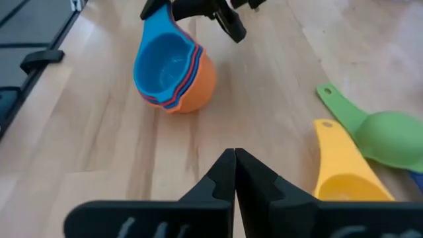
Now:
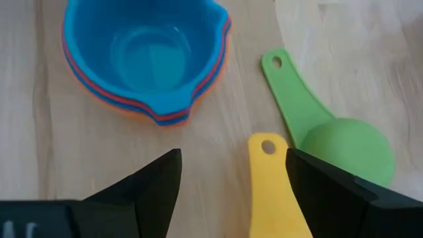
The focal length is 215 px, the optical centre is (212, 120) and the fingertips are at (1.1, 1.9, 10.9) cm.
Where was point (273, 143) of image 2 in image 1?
[330, 123]
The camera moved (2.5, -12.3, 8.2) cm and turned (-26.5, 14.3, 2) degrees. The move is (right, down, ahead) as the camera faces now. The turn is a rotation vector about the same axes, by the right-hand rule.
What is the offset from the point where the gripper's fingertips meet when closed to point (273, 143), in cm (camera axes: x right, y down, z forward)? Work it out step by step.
In image 1: (330, 123)
Lens distortion: small
With the camera's turn undone = (330, 123) rotated by (26.5, -14.3, -2) degrees = (274, 18)
Parallax in y = 18 - 143 = -125 px
Pixels from centre = 18 - 120 = -102 px
Depth = (focal length * move down - pixels from centre * move ahead) / parallax = (215 * (-12.3) - (-102) * 8.2) / (-125) = (-2644.5 - (-836.4)) / (-125) = -1808.1 / (-125) = 14.5 cm
Right of the camera = (x - centre x) * depth / focal length = (273 - 212) * 14.5 / 215 = 4.1 cm
Down from the camera = (y - centre y) * depth / focal length = (143 - 120) * 14.5 / 215 = 1.6 cm
Offset = (right, down, depth) - fingertips = (4.1, 1.6, 14.5) - (1.1, 1.9, 10.9) = (3.0, -0.3, 3.6) cm
Between the fingers? no
